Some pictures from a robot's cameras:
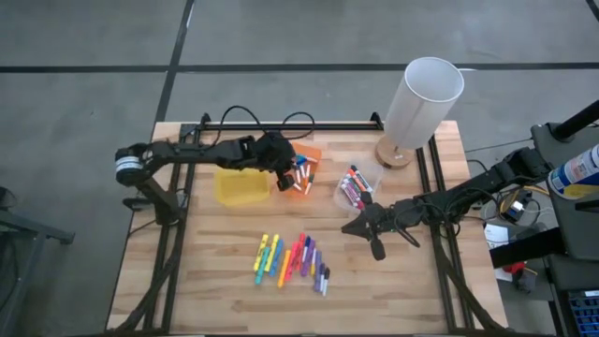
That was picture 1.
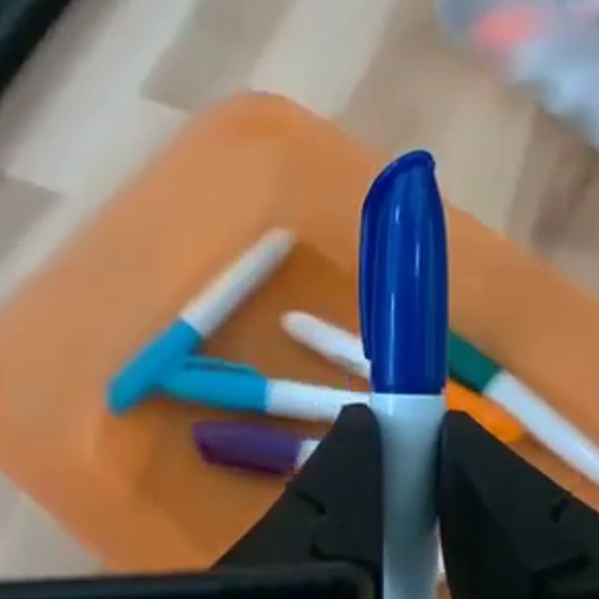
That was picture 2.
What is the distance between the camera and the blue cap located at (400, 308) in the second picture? approx. 9.7 centimeters
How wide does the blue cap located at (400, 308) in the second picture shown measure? approx. 1.3 centimeters
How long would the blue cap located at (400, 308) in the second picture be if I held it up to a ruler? approx. 3.6 centimeters
